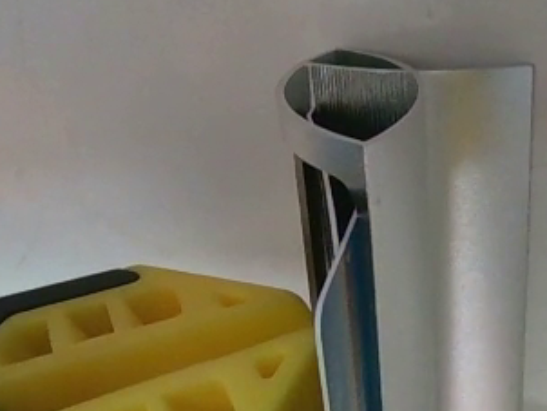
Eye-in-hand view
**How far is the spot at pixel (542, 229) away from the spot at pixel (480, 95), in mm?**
Around 28 mm

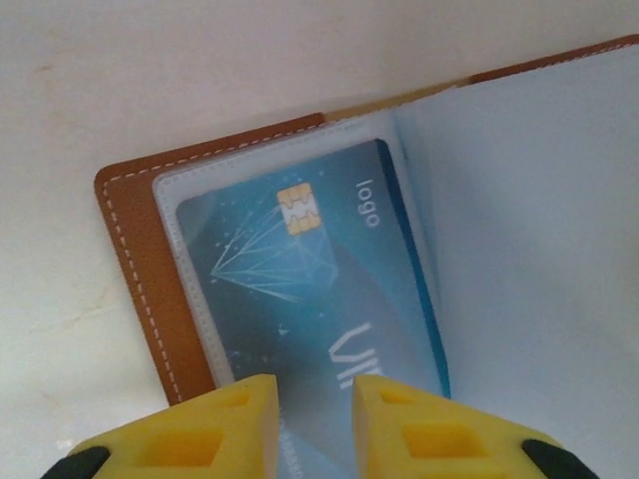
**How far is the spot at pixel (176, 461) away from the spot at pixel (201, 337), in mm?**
Around 41 mm

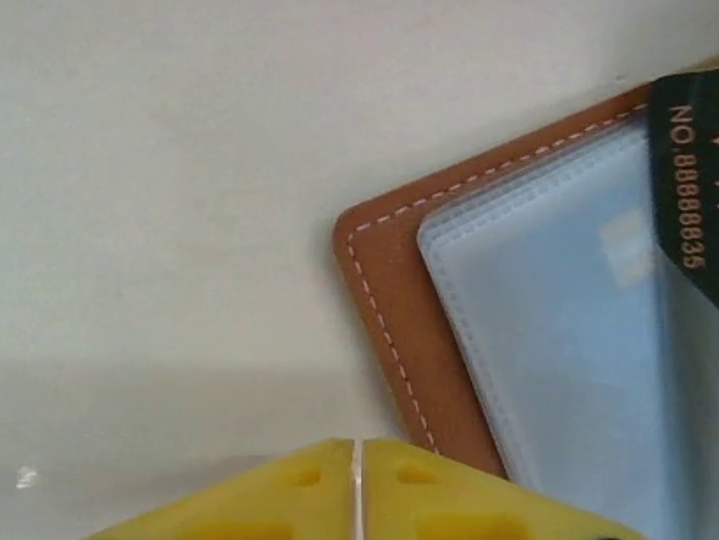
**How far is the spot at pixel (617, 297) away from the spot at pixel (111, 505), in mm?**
Around 87 mm

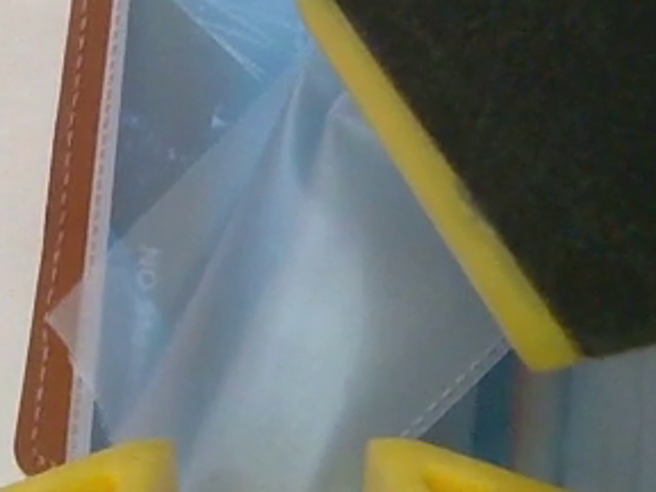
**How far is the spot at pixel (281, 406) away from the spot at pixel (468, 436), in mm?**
Around 24 mm

